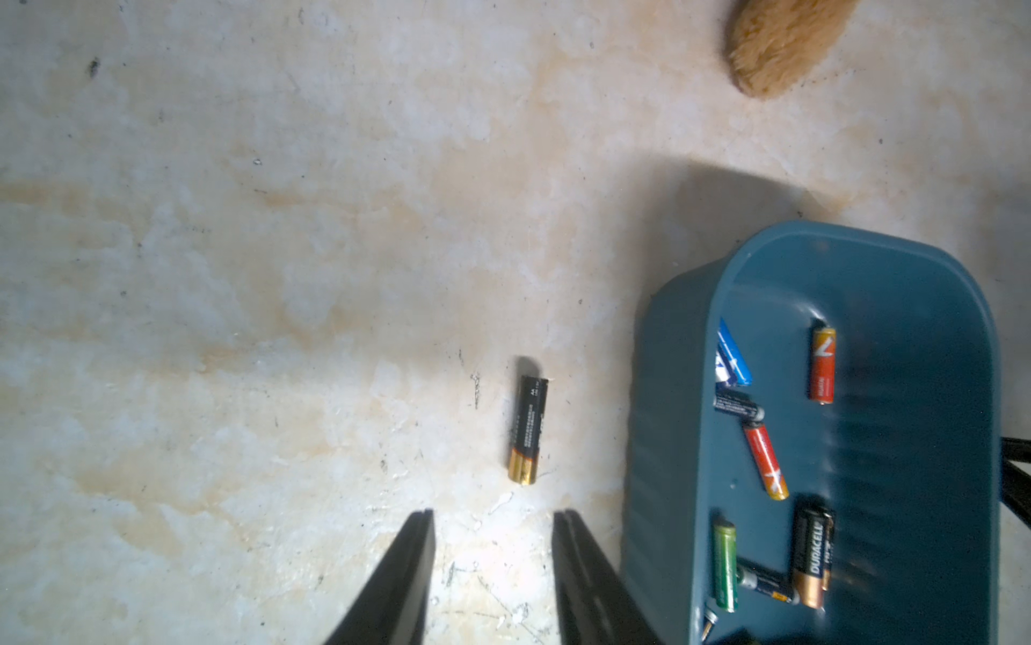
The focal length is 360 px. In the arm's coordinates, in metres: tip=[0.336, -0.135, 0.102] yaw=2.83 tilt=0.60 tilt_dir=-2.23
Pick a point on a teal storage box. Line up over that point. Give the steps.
Teal storage box: at (897, 451)
Spot straight below the gripper: (462, 448)
Gap right in the picture: about 0.240 m
Gap up in the picture: about -0.007 m
Picture right, in the arm's axes = (cos(yaw), sin(yaw)) = (cos(2.83), sin(2.83)) = (-0.952, 0.307)
Picture up, in the arm's axes = (-sin(yaw), cos(yaw)) = (-0.307, -0.952)
Move = gap right * picture right + gap up * picture up = 0.240 * (-0.952, 0.307) + (-0.007) * (-0.307, -0.952) = (-0.226, 0.080) m
Target = tip + move = (0.336, -0.135) + (-0.226, 0.080) = (0.110, -0.055) m
Length of the move = sqrt((-0.226)^2 + 0.080^2) = 0.240 m
Lined up before the move (within 0.02 m)? 0.240 >= 0.02, so no
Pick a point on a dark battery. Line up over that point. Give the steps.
Dark battery: at (524, 460)
Spot straight below the gripper: (462, 448)
Gap right in the picture: about 0.029 m
Gap up in the picture: about -0.004 m
Picture right, in the arm's axes = (cos(yaw), sin(yaw)) = (cos(2.83), sin(2.83)) = (-0.952, 0.307)
Picture up, in the arm's axes = (-sin(yaw), cos(yaw)) = (-0.307, -0.952)
Move = gap right * picture right + gap up * picture up = 0.029 * (-0.952, 0.307) + (-0.004) * (-0.307, -0.952) = (-0.026, 0.013) m
Target = tip + move = (0.336, -0.135) + (-0.026, 0.013) = (0.310, -0.122) m
Length of the move = sqrt((-0.026)^2 + 0.013^2) = 0.029 m
Lined up before the move (within 0.02 m)? 0.029 >= 0.02, so no
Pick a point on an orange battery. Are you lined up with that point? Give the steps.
Orange battery: at (825, 334)
Spot straight below the gripper: (462, 448)
Gap right in the picture: about 0.220 m
Gap up in the picture: about 0.055 m
Picture right, in the arm's axes = (cos(yaw), sin(yaw)) = (cos(2.83), sin(2.83)) = (-0.952, 0.307)
Picture up, in the arm's axes = (-sin(yaw), cos(yaw)) = (-0.307, -0.952)
Move = gap right * picture right + gap up * picture up = 0.220 * (-0.952, 0.307) + 0.055 * (-0.307, -0.952) = (-0.226, 0.015) m
Target = tip + move = (0.336, -0.135) + (-0.226, 0.015) = (0.110, -0.120) m
Length of the move = sqrt((-0.226)^2 + 0.015^2) = 0.226 m
Lined up (within 0.02 m)? 0.226 >= 0.02, so no
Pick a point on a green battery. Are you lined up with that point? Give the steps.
Green battery: at (725, 534)
Spot straight below the gripper: (462, 448)
Gap right in the picture: about 0.146 m
Gap up in the picture: about -0.050 m
Picture right, in the arm's axes = (cos(yaw), sin(yaw)) = (cos(2.83), sin(2.83)) = (-0.952, 0.307)
Picture up, in the arm's axes = (-sin(yaw), cos(yaw)) = (-0.307, -0.952)
Move = gap right * picture right + gap up * picture up = 0.146 * (-0.952, 0.307) + (-0.050) * (-0.307, -0.952) = (-0.124, 0.092) m
Target = tip + move = (0.336, -0.135) + (-0.124, 0.092) = (0.212, -0.043) m
Length of the move = sqrt((-0.124)^2 + 0.092^2) = 0.154 m
Lined up (within 0.02 m)? 0.154 >= 0.02, so no
